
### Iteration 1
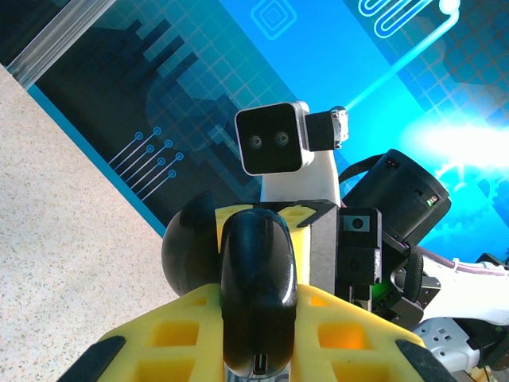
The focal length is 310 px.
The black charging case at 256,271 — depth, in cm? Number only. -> 7
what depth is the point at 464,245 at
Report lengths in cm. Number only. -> 71
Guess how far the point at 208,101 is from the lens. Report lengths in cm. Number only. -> 67
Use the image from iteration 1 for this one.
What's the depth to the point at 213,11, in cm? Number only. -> 63
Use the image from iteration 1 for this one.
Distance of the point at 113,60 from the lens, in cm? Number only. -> 66

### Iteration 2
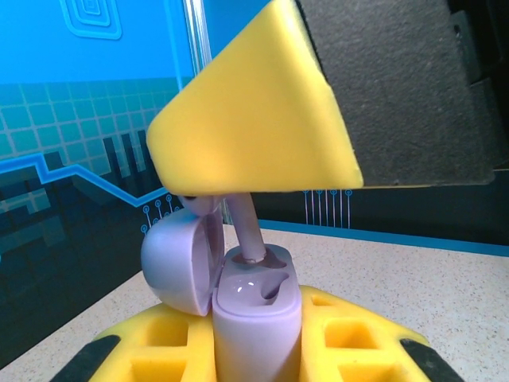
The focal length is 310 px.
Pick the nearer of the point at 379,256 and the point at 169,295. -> point at 169,295
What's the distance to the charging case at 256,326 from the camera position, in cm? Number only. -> 6
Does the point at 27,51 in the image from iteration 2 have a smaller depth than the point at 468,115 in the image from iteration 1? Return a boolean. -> true
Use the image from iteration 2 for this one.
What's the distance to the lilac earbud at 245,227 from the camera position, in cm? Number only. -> 8

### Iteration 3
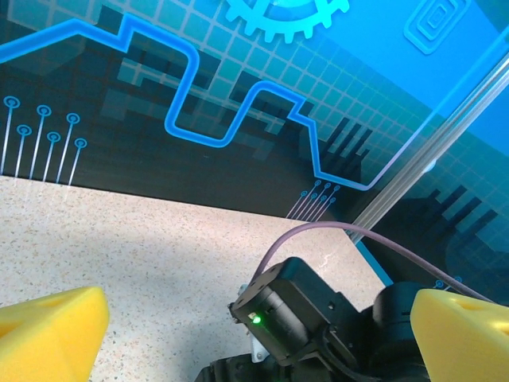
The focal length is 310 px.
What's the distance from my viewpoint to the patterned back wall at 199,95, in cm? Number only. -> 51
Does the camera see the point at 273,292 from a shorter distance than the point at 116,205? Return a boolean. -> true

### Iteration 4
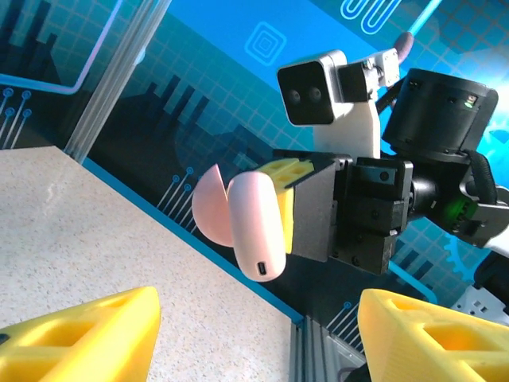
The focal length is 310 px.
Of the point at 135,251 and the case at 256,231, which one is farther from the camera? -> point at 135,251
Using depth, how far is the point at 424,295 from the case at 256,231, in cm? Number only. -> 79
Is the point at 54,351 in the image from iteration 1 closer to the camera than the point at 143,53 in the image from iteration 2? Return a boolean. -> true
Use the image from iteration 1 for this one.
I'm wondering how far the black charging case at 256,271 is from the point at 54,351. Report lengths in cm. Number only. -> 35
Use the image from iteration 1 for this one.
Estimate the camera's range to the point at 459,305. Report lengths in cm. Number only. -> 33
